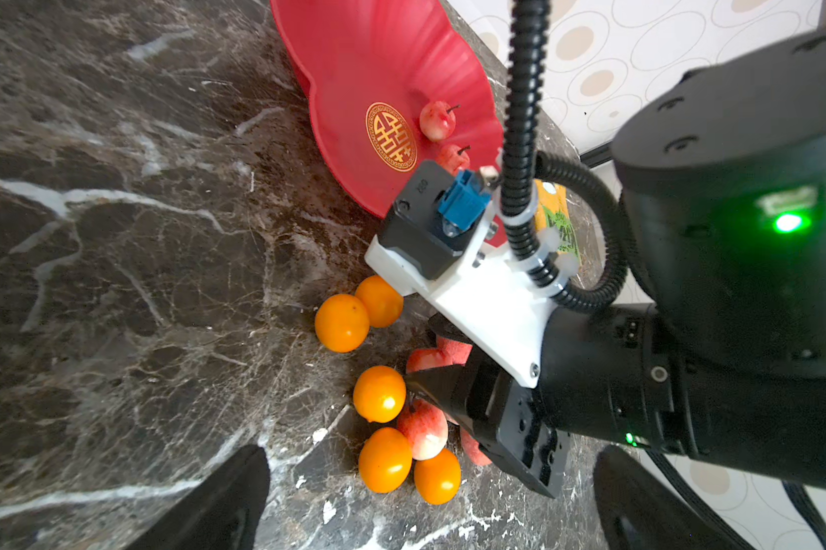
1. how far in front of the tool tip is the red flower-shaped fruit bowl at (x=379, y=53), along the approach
29.7 centimeters.
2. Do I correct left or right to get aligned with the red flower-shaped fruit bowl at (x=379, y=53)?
Left.
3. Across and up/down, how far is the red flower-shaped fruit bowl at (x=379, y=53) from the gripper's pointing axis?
4.5 centimeters to the left, 11.7 centimeters up.
